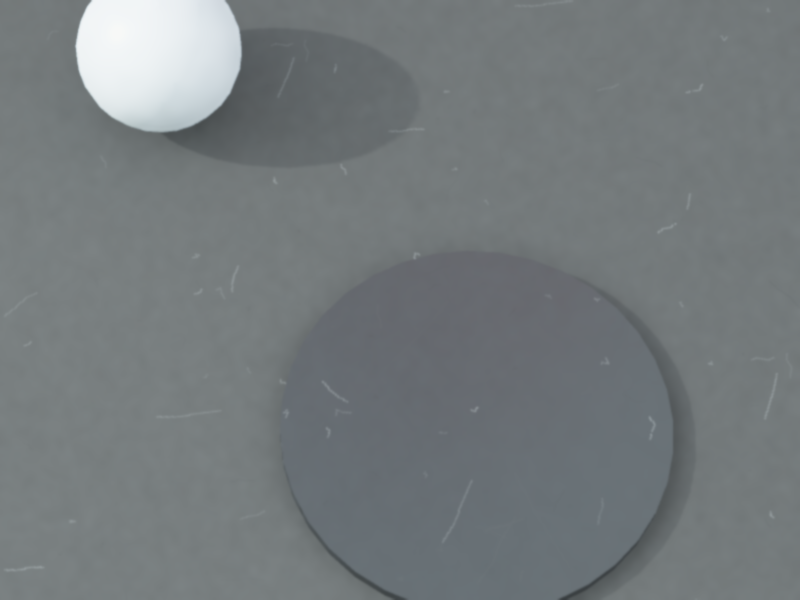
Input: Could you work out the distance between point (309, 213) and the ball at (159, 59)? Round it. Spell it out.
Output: Six centimetres.
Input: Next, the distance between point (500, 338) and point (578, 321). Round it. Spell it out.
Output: Two centimetres.
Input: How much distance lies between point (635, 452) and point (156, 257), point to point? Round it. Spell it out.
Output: Thirteen centimetres.
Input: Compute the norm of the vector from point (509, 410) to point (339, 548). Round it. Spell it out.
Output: Six centimetres.
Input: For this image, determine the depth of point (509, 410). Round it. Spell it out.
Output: Fifty-seven centimetres.
